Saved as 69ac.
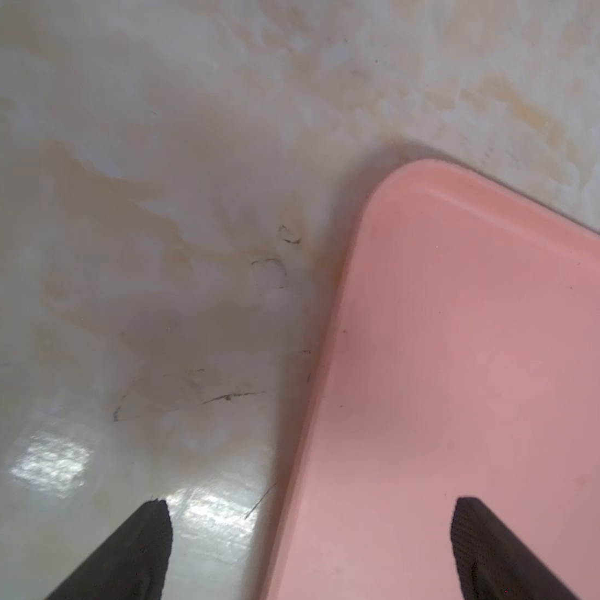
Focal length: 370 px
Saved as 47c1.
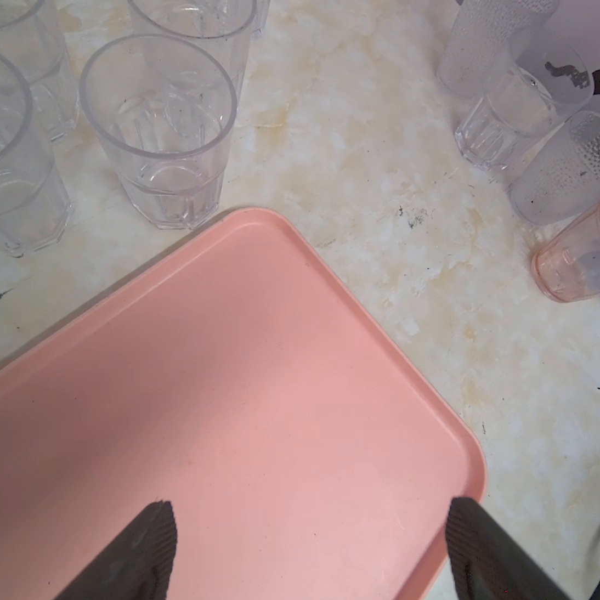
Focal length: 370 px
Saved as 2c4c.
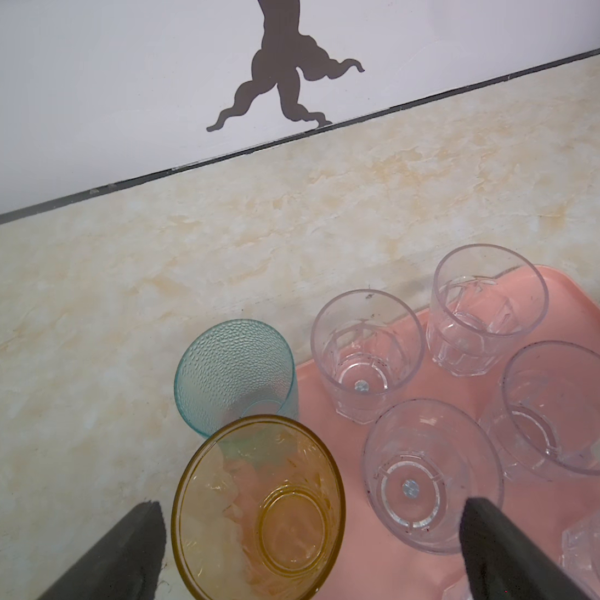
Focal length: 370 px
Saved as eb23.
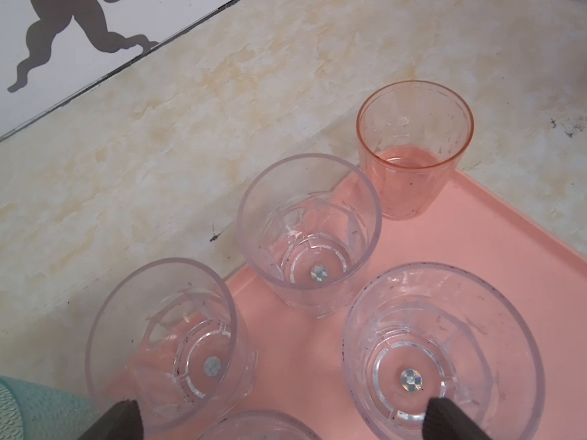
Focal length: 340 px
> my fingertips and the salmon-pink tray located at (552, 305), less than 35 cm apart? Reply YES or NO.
YES
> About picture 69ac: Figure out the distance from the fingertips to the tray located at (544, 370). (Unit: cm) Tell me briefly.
Estimated at 14.4 cm.
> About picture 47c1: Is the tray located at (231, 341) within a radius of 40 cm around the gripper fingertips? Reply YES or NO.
YES
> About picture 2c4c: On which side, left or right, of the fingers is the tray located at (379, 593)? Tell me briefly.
Going by the photo, right.
